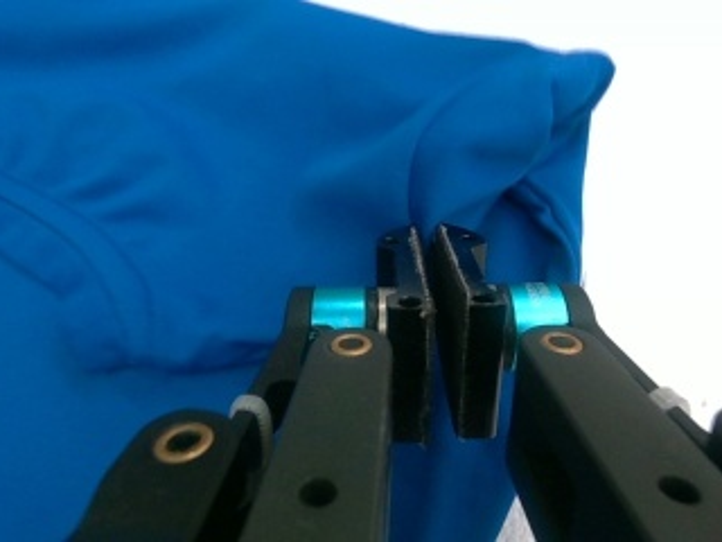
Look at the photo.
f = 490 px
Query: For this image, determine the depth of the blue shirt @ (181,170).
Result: 167 mm from the camera.
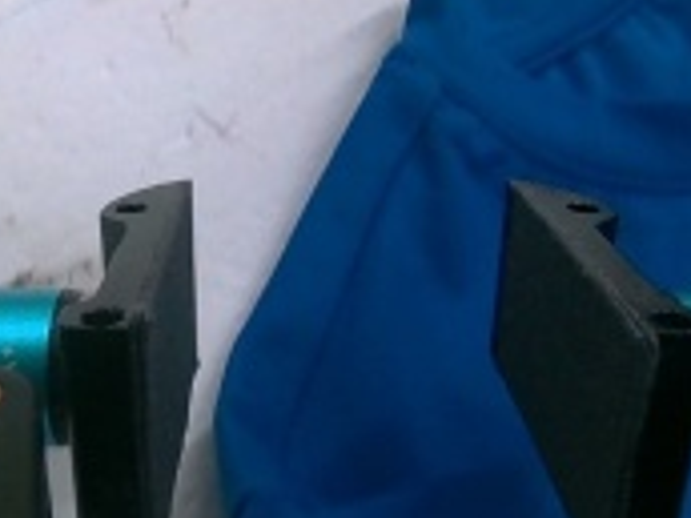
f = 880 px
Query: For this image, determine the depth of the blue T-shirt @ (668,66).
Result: 172 mm from the camera.
